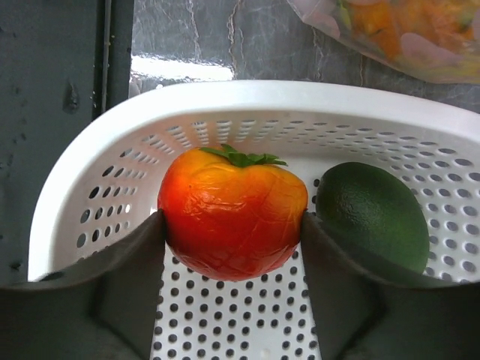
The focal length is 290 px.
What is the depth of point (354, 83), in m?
0.21
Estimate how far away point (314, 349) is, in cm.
22.4
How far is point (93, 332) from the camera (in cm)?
6.7
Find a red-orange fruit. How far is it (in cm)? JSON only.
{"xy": [226, 198], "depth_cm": 12.4}
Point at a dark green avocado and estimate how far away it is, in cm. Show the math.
Location: (371, 214)
Edges: (319, 187), (428, 233)
Size in the image = √((428 - 319)² + (233 - 187)²) = 118 px
Physical size ≈ 7.0 cm
Depth = focal length × physical size / size in the image = 290 × 7.0 / 118 = 17.2 cm
